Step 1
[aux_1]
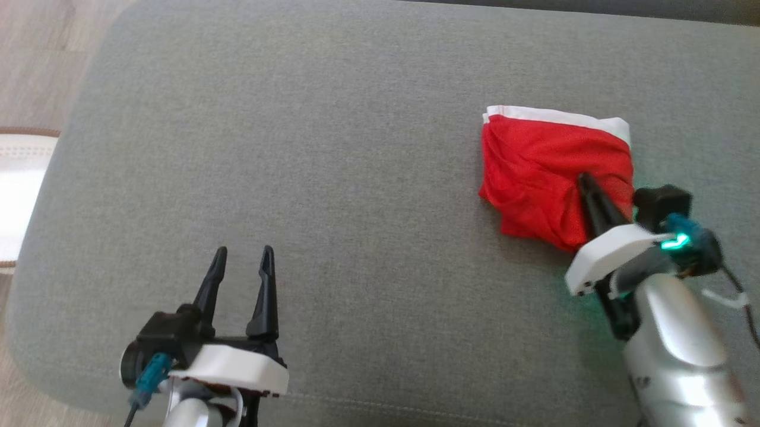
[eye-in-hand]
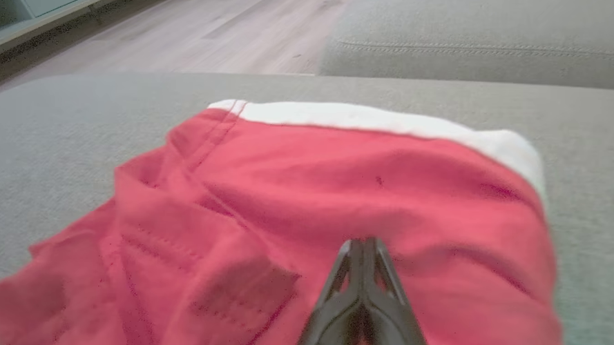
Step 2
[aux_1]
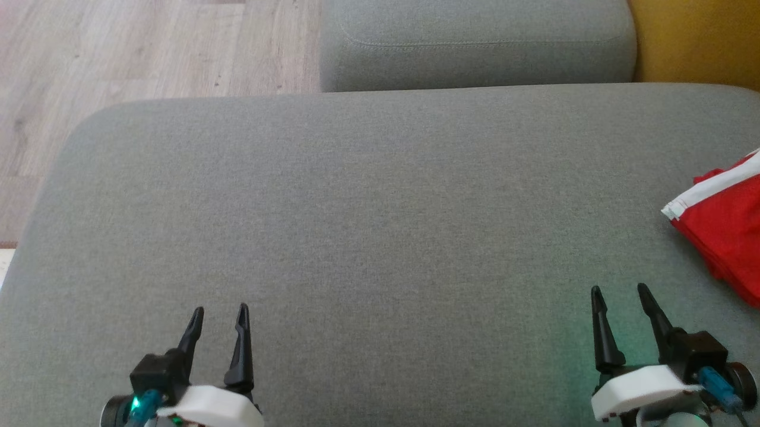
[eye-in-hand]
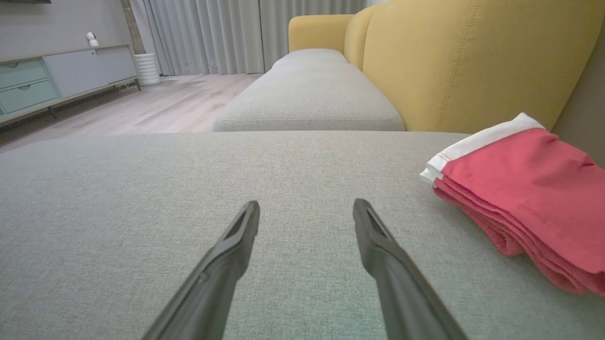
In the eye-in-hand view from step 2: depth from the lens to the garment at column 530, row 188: 6.9 in.
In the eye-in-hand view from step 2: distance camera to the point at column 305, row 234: 8.3 in.
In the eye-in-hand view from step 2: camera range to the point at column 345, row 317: 6.2 in.
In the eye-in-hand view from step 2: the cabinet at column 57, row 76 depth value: 69.9 in.
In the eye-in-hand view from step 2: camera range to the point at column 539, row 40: 16.9 in.
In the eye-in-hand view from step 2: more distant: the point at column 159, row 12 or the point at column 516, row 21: The point at column 159, row 12.
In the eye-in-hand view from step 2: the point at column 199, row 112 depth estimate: 74.9 in.
